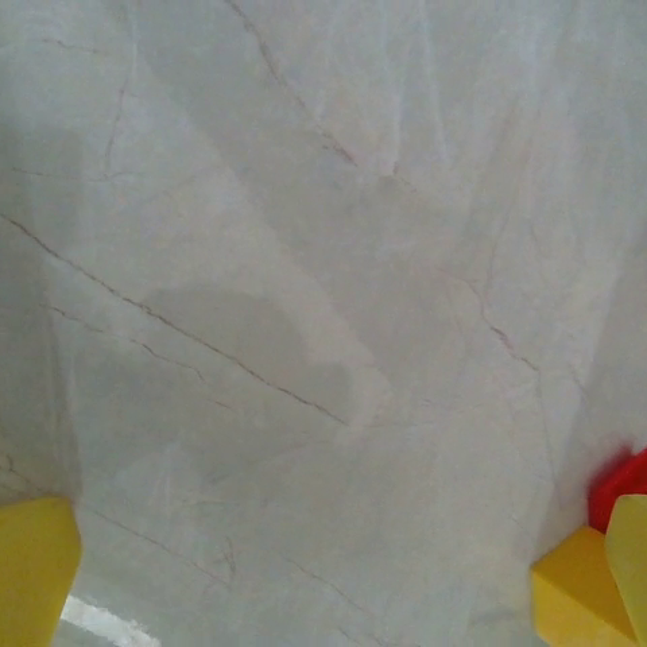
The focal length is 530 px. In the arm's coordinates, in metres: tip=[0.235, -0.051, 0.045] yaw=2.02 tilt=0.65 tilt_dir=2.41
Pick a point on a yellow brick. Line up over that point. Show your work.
Yellow brick: at (577, 603)
Going straight down, the gripper lands at: (264, 463)
Error right in the image ≈ 0.099 m
Error up in the image ≈ -0.071 m
Image right, in the arm's axes = (cos(yaw), sin(yaw)) = (cos(2.02), sin(2.02)) = (-0.434, 0.901)
Image up, in the arm's axes = (-sin(yaw), cos(yaw)) = (-0.901, -0.434)
Move = error right * image right + error up * image up = 0.099 * (-0.434, 0.901) + (-0.071) * (-0.901, -0.434) = (0.021, 0.120) m
Goal = tip + move = (0.235, -0.051) + (0.021, 0.120) = (0.256, 0.069) m
Length of the move = sqrt(0.021^2 + 0.120^2) = 0.122 m
Lined up already (within 0.02 m)? 0.122 >= 0.02, so no
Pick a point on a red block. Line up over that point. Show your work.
Red block: at (643, 472)
Going straight down, the gripper lands at: (264, 463)
Error right in the image ≈ 0.147 m
Error up in the image ≈ -0.042 m
Image right, in the arm's axes = (cos(yaw), sin(yaw)) = (cos(2.02), sin(2.02)) = (-0.434, 0.901)
Image up, in the arm's axes = (-sin(yaw), cos(yaw)) = (-0.901, -0.434)
Move = error right * image right + error up * image up = 0.147 * (-0.434, 0.901) + (-0.042) * (-0.901, -0.434) = (-0.026, 0.151) m
Goal = tip + move = (0.235, -0.051) + (-0.026, 0.151) = (0.209, 0.100) m
Length of the move = sqrt((-0.026)^2 + 0.151^2) = 0.153 m
Lined up already (within 0.02 m)? 0.153 >= 0.02, so no
